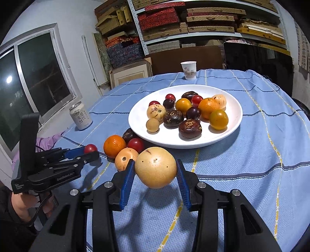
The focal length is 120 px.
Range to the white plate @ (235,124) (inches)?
~6.8 in

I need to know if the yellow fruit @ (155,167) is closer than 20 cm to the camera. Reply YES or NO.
YES

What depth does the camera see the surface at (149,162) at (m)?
~0.107 m

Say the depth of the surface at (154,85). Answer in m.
~0.523 m

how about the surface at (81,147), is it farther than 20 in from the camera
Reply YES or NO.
NO

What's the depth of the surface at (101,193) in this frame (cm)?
~6.4 cm

